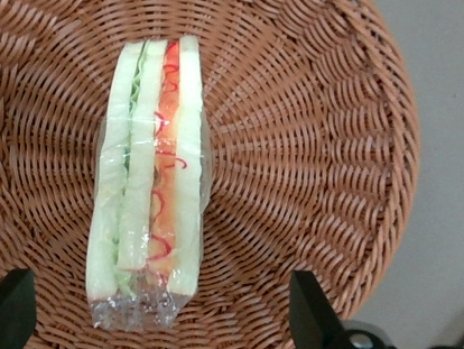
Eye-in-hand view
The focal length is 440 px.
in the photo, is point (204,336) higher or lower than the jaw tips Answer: lower
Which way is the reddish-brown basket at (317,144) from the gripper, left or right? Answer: right
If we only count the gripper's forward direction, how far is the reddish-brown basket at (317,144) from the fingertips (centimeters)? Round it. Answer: 13
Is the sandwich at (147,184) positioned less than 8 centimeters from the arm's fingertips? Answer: yep
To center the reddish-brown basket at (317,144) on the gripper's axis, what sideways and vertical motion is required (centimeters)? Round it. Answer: right: 9, up: 3
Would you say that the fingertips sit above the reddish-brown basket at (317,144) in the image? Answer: nope
